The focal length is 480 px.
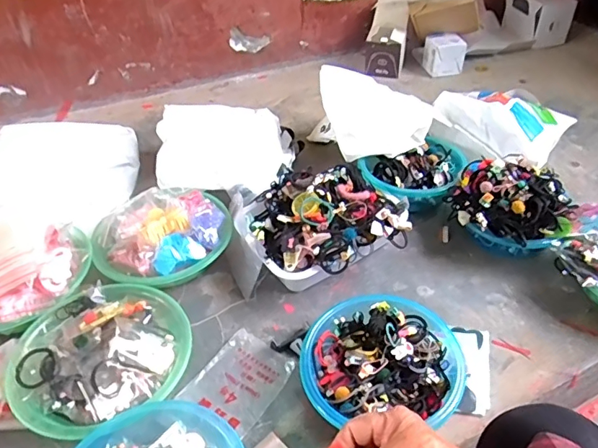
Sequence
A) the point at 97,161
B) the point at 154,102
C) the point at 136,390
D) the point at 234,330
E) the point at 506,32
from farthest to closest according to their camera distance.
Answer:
the point at 506,32
the point at 154,102
the point at 97,161
the point at 234,330
the point at 136,390

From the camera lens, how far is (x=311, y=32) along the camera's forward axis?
1538 millimetres

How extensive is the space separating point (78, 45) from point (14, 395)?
92.9 centimetres

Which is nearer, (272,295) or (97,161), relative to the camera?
(272,295)

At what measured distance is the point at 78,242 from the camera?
2.856 ft

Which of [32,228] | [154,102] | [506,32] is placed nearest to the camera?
[32,228]

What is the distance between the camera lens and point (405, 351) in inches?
26.58

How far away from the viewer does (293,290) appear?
2.821 ft

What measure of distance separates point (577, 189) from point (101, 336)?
3.277 ft

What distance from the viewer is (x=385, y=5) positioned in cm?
154.9

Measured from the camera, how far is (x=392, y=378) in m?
0.663

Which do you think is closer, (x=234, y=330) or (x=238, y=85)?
(x=234, y=330)

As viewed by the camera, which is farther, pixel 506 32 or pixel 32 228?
pixel 506 32

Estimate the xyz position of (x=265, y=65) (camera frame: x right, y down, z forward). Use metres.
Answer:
(-0.102, -0.495, 1.523)

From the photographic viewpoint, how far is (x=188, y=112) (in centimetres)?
110.4

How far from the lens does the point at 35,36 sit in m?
1.222

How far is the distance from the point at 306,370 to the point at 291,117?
32.30 inches

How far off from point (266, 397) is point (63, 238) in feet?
1.490

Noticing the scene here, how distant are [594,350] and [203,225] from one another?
68.2cm

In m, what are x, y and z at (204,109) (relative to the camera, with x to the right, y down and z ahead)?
(-0.214, -0.260, 1.121)

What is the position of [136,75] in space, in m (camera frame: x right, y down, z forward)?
(-0.446, -0.411, 1.374)

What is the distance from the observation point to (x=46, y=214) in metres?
0.954

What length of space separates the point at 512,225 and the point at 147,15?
1055 millimetres
